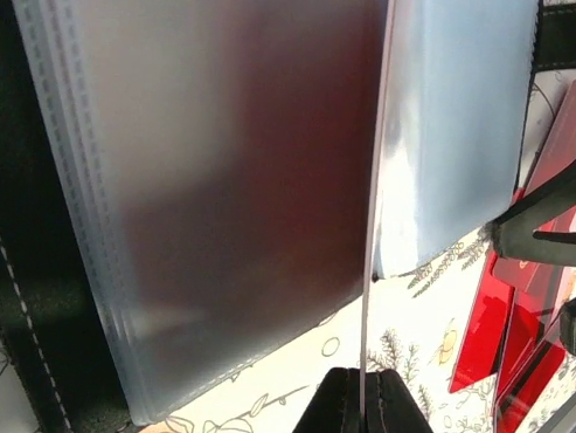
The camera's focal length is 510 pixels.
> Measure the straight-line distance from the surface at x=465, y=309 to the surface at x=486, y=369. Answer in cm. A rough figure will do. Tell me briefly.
They're about 5 cm apart.
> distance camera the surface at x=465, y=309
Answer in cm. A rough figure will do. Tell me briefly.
It's roughly 18 cm from the lens.
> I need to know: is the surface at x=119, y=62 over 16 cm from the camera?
no
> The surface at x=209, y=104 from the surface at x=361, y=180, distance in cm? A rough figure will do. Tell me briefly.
Somewhere around 5 cm.
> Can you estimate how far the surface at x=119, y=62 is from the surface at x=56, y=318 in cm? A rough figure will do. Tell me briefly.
About 4 cm apart.
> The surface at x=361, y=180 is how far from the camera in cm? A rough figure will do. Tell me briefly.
It's roughly 12 cm from the lens.
